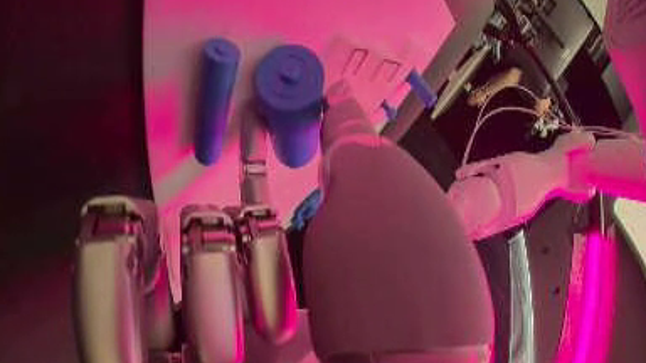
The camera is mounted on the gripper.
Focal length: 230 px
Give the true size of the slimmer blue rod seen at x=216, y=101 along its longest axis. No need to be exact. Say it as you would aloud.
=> Five centimetres.
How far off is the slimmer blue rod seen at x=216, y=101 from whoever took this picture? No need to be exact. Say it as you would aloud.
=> Eight centimetres.
